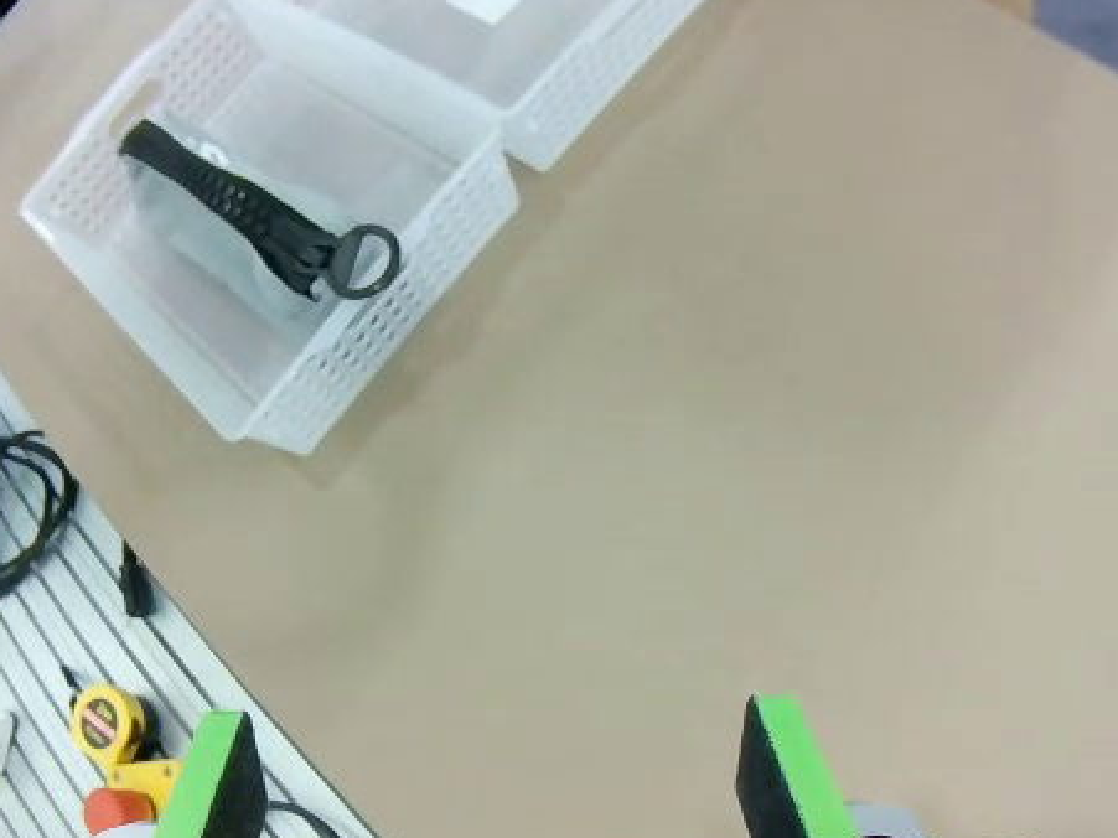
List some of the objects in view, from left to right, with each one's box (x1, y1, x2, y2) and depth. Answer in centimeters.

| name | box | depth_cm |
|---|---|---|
| yellow tape measure | [72, 684, 149, 771] | 61.9 |
| black watch strap | [119, 119, 402, 300] | 44.8 |

